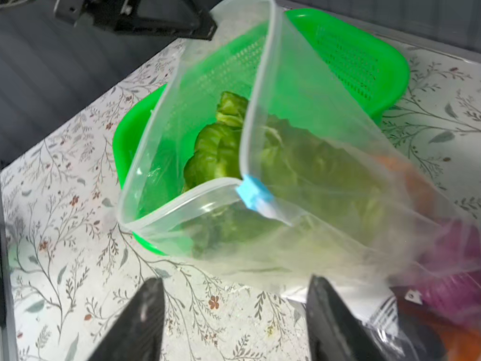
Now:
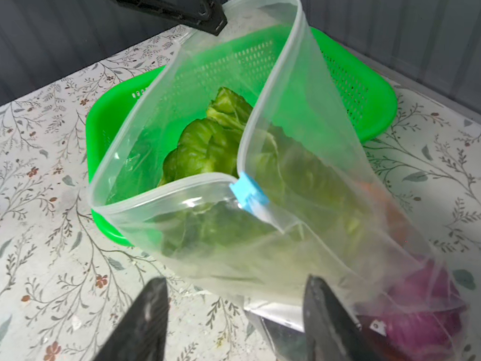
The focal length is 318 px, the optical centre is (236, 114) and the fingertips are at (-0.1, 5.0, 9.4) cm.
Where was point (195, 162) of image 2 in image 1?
[213, 165]
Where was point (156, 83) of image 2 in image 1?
[163, 99]
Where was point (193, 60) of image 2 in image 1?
[194, 70]
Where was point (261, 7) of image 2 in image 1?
[245, 8]
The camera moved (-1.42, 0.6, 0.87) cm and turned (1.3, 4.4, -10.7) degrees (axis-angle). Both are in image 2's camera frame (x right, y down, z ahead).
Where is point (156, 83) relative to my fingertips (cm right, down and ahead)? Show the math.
In image 1: (163, 99)
Lens distortion: small
With the camera's turn undone = (163, 99) rotated by (-1.3, -4.4, 10.7) degrees = (141, 90)
Disparity in x = 141 − 156 = -15 px
Pixels from centre = 141 − 236 = -95 px
Depth = (focal length × move right − pixels from centre × move ahead) / disparity = (318 × (-1.42) − (-95) × 0.87) / (-15) = (-451.56 − (-82.65)) / (-15) = -368.91 / (-15) = 24.6 cm
Right of the camera ≈ -6.2 cm
Down from the camera ≈ -2.2 cm
From the fingertips = (right, down, depth) − fingertips = (-6.2, -2.2, 24.6) − (-0.1, 5.0, 9.4) = (-6.1, -7.2, 15.2) cm
If I closed now, would that point be between the fingertips? no
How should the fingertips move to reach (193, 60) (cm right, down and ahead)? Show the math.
In image 1: (194, 70)
Lens distortion: small
With the camera's turn undone = (194, 70) rotated by (-1.3, -4.4, 10.7) degrees = (178, 67)
Disparity in x = 178 − 193 = -15 px
Pixels from centre = 178 − 236 = -58 px
Depth = (focal length × move right − pixels from centre × move ahead) / disparity = (318 × (-1.42) − (-58) × 0.87) / (-15) = (-451.56 − (-50.46)) / (-15) = -401.1 / (-15) = 26.7 cm
Right of the camera ≈ -3.6 cm
Down from the camera ≈ -4.3 cm
From the fingertips = (right, down, depth) − fingertips = (-3.6, -4.3, 26.7) − (-0.1, 5.0, 9.4) = (-3.5, -9.3, 17.3) cm
If I closed now, would that point be between the fingertips? no
